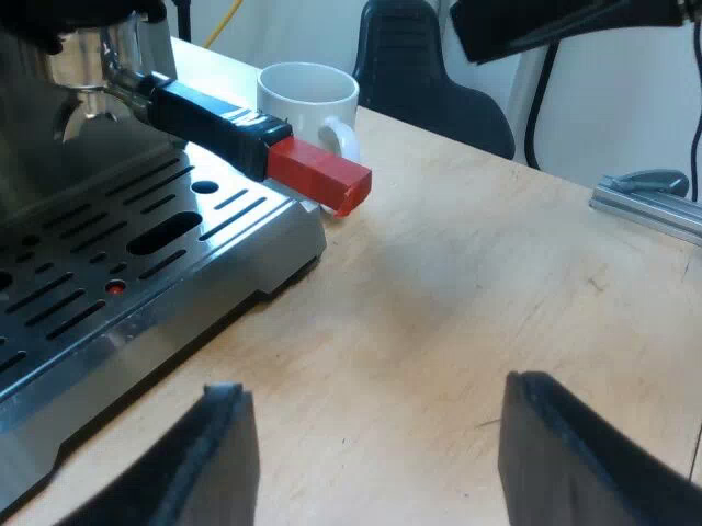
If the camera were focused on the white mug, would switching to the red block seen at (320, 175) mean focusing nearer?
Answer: yes
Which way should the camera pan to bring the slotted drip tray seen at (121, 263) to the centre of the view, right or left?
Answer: left
